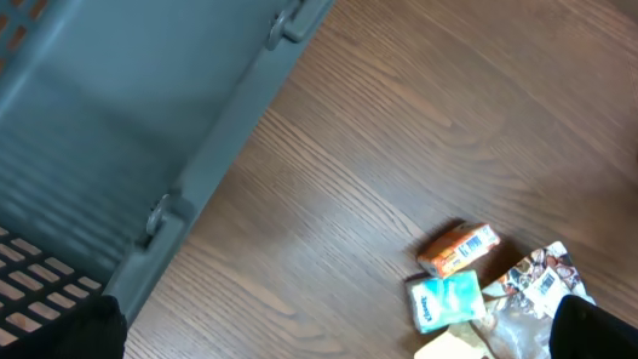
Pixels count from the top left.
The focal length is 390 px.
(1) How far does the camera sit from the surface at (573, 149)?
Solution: 47.9 centimetres
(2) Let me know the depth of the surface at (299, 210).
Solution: 44.4 centimetres
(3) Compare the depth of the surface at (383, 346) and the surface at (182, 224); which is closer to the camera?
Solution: The surface at (182, 224)
